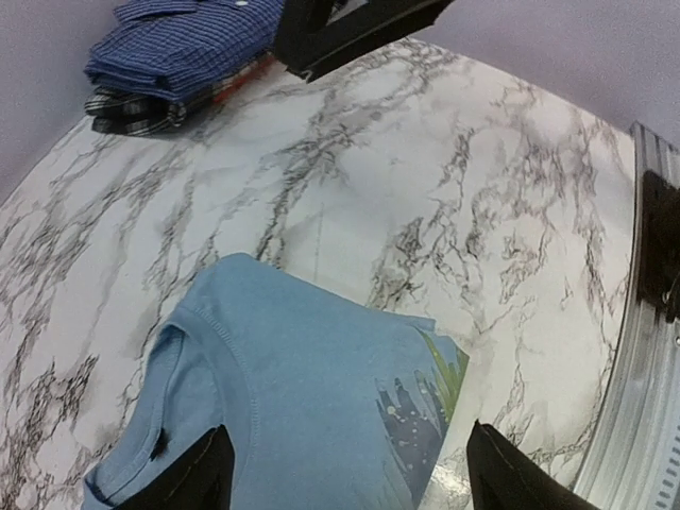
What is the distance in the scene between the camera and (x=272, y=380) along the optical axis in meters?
0.22

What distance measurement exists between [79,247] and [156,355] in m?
0.18

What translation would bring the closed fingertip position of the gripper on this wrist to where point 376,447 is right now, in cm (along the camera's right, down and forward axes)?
(1.7, 5.9, 10.4)

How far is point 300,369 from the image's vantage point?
226 millimetres

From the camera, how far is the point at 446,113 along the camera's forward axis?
1.216 ft

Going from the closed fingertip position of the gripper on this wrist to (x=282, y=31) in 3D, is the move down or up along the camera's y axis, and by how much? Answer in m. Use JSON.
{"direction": "up", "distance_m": 0.148}

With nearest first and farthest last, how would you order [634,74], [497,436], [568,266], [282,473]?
1. [497,436]
2. [282,473]
3. [568,266]
4. [634,74]

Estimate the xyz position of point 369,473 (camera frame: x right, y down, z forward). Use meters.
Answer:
(0.013, 0.127, 0.190)

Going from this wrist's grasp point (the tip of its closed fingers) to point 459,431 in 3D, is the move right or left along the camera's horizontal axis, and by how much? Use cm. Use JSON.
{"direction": "right", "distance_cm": 7.8}

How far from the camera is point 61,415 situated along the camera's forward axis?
223mm

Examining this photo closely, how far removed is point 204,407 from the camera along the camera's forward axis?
0.21 metres

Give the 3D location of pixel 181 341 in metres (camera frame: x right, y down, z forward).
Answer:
(-0.116, 0.056, 0.229)

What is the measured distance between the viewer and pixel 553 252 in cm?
28.9

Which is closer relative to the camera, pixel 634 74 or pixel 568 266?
pixel 568 266

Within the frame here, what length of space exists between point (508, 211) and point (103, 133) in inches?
19.33

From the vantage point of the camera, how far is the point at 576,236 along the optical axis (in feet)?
0.97

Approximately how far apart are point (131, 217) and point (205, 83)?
0.506ft

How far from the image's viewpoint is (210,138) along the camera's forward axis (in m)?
0.36

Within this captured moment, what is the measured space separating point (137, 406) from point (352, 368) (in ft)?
0.53

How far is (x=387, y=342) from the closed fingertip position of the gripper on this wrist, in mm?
137

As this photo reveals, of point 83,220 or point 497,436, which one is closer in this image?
point 497,436

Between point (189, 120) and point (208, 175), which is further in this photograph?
point (189, 120)

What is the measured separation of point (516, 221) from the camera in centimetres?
30.3

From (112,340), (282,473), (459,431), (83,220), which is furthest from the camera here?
(83,220)

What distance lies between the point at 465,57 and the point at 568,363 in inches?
16.31

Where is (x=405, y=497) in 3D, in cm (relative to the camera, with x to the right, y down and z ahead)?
(3.5, 14.0, 18.1)

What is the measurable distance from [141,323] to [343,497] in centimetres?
20.8
